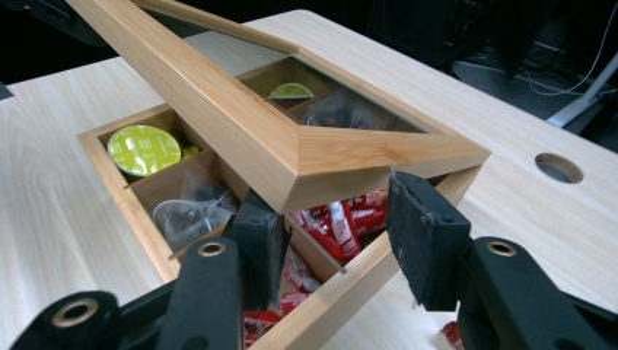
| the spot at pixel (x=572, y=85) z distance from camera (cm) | 174.9 |
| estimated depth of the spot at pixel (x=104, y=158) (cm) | 23.3 |
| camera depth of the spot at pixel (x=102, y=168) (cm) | 22.7 |
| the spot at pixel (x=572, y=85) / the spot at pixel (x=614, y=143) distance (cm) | 126.0 |
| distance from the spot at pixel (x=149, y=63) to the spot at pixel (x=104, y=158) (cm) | 14.0 |
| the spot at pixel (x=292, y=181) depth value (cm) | 7.7 |
